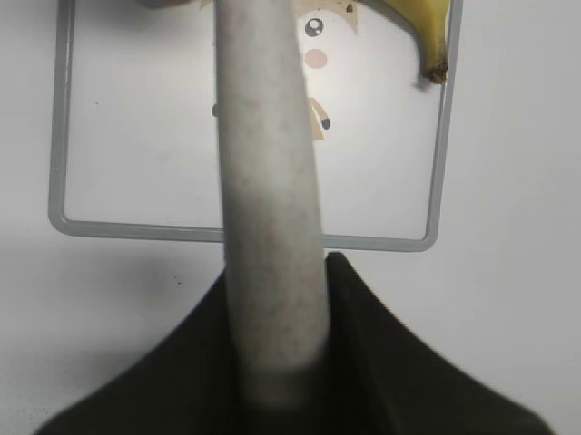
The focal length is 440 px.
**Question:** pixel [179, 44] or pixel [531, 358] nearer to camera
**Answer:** pixel [179, 44]

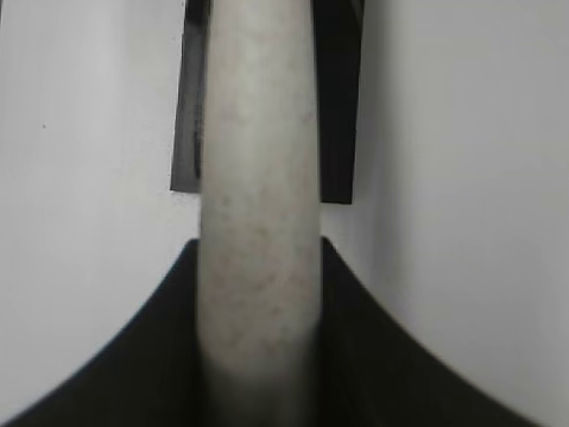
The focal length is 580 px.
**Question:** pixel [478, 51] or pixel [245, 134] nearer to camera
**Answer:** pixel [245, 134]

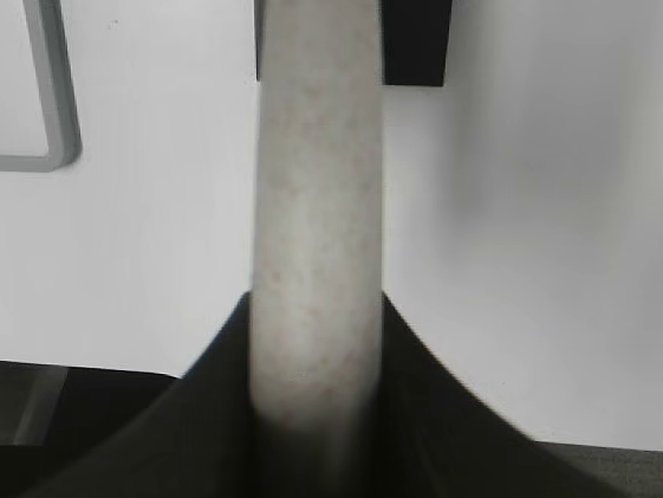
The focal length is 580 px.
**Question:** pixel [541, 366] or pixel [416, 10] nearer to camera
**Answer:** pixel [416, 10]

